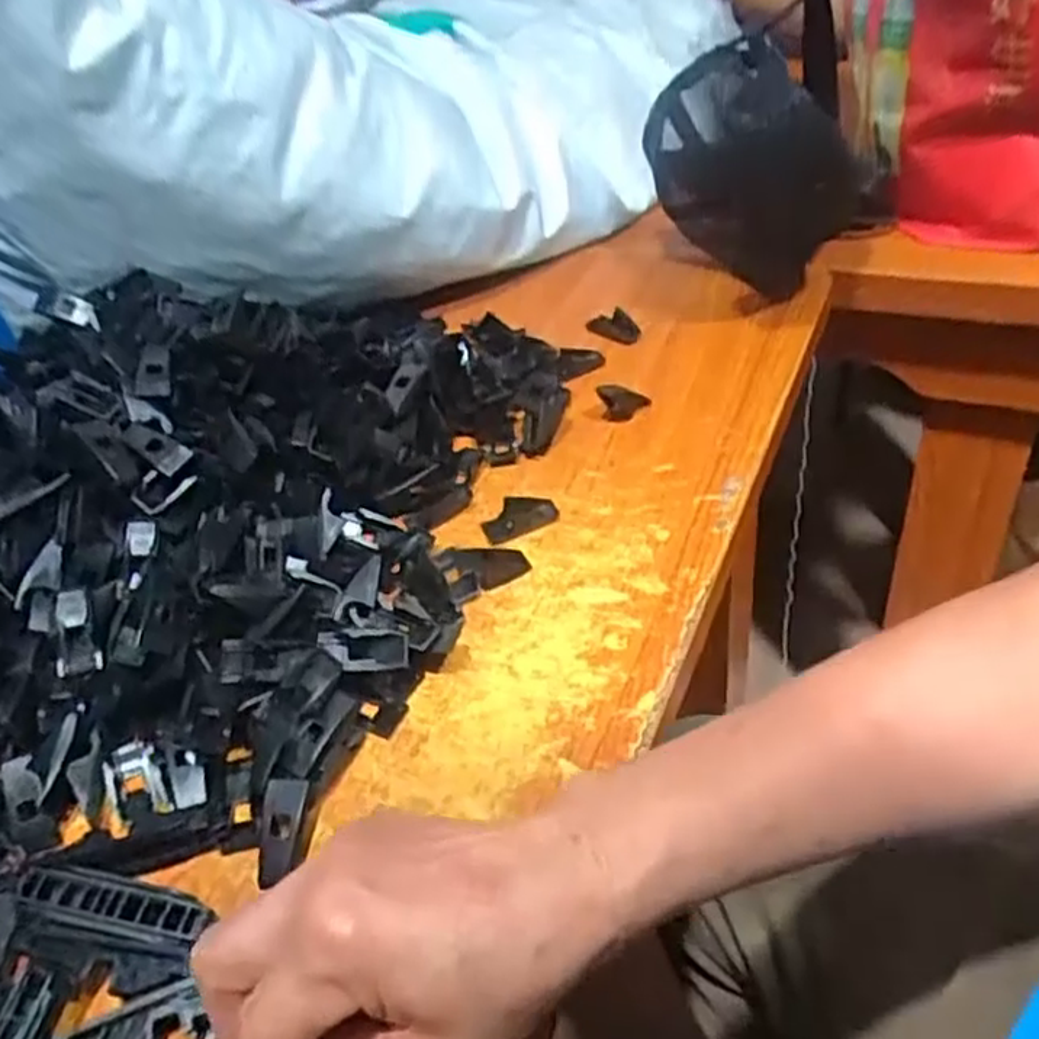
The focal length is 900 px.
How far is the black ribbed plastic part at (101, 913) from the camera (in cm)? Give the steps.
Opposite edges: (14, 888), (210, 924)
Real span ≈ 7.5 cm
Span in pixels = sqrt((210 - 14)^2 + (924 - 888)^2) = 199 px
Distance from the camera = focal length * real span / span in pixels = 900 * 7.5 / 199 = 33.9 cm
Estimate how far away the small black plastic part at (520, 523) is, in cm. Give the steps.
Opposite edges: (482, 530), (552, 501)
Real span ≈ 4.2 cm
Span in pixels = sqrt((552 - 482)^2 + (530 - 501)^2) = 76 px
Distance from the camera = focal length * real span / span in pixels = 900 * 4.2 / 76 = 49.7 cm
